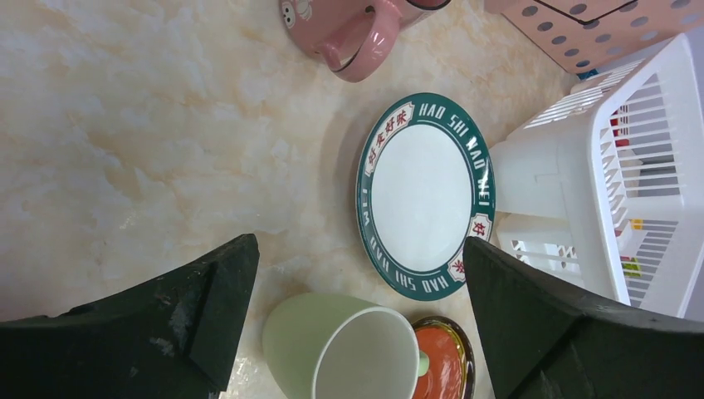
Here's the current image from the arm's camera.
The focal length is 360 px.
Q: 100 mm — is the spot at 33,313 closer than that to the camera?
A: Nope
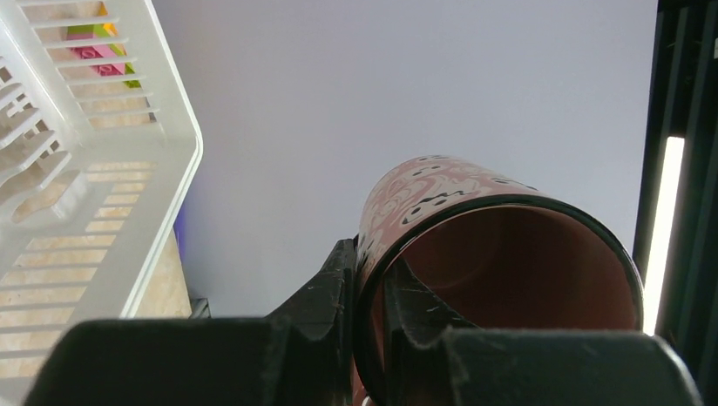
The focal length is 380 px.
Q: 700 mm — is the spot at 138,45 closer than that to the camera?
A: Yep
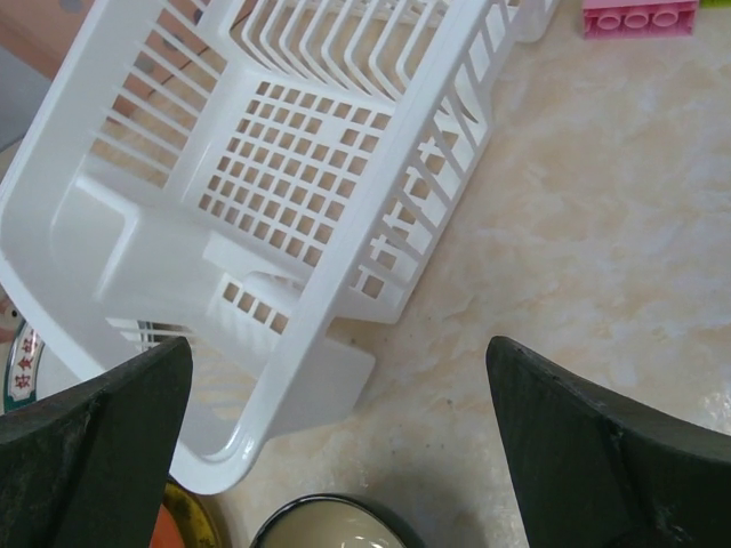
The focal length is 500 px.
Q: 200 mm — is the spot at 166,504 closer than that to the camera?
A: Nope
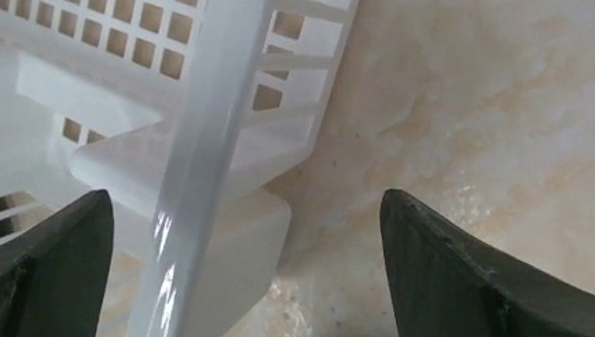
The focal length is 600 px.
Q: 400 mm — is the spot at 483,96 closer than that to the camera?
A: Yep
